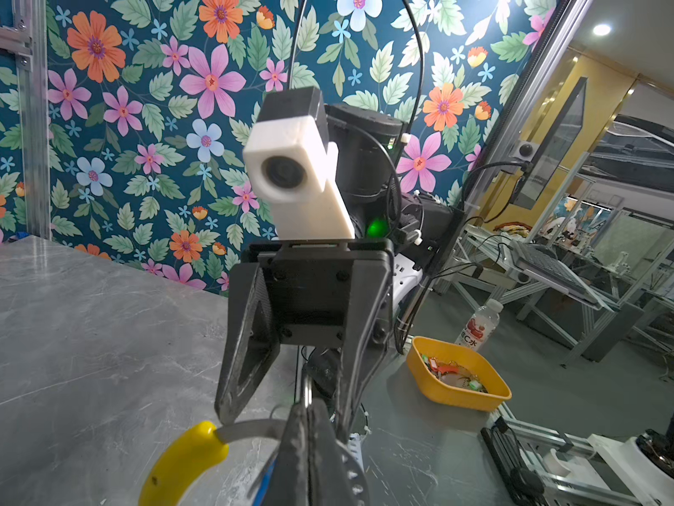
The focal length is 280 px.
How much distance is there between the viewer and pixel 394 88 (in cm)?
63.7

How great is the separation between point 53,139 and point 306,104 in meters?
0.85

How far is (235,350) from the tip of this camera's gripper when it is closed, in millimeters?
65

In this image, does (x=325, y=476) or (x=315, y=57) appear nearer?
(x=325, y=476)

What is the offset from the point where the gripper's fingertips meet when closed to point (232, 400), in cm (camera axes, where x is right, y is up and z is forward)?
(-4.2, -1.6, 4.2)

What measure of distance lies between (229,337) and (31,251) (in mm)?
791

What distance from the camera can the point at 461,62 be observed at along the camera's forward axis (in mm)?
629

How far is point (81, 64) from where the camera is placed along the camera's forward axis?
22.53 inches

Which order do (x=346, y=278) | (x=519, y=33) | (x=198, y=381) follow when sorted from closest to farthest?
(x=346, y=278) → (x=198, y=381) → (x=519, y=33)

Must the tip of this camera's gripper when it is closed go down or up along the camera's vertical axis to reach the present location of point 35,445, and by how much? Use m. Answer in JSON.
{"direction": "down", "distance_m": 0.181}

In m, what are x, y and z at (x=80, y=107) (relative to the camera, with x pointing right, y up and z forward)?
(-0.593, 0.315, 0.600)

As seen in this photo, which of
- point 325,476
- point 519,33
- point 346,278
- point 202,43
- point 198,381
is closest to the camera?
point 325,476

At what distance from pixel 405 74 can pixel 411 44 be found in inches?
2.04

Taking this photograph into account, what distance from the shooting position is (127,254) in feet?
2.41

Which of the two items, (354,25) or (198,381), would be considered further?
(354,25)

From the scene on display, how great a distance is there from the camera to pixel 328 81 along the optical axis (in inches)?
24.51

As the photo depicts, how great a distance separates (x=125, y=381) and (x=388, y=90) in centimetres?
73.4

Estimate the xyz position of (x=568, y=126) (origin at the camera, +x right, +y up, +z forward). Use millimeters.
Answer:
(437, 224, 587)

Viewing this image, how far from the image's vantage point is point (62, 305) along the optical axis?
1.660 ft

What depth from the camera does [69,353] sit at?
43.7 cm

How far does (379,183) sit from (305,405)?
0.638 ft

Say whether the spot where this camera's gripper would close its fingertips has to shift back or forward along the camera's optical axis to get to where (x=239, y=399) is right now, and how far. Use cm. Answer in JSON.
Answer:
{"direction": "forward", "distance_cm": 4.9}

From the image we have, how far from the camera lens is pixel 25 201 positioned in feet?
2.06

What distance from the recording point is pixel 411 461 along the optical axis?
1.771ft

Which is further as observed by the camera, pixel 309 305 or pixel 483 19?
pixel 483 19

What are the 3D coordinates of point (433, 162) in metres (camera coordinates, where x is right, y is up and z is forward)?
(0.224, 0.202, 0.702)

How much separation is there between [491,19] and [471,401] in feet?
2.55
